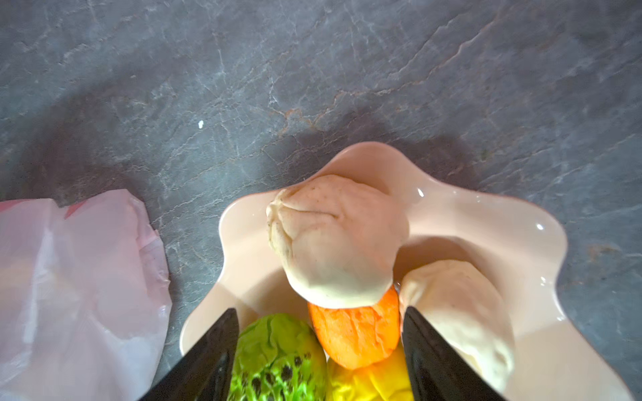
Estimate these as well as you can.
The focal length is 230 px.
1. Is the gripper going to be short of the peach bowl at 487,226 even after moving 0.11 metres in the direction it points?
no
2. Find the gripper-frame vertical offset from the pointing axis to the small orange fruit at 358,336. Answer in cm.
The up/down move of the end effector in its own frame that lines it up with the small orange fruit at 358,336 is 4.8 centimetres down.
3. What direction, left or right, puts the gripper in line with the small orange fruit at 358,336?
The small orange fruit at 358,336 lies to the gripper's right.
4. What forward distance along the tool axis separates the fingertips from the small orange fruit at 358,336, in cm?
In the gripper's forward direction, the gap from the tips to the small orange fruit at 358,336 measures 2.6 centimetres.
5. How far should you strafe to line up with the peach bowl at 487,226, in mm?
Taken left-right from the claw, the peach bowl at 487,226 is located 102 millimetres right.
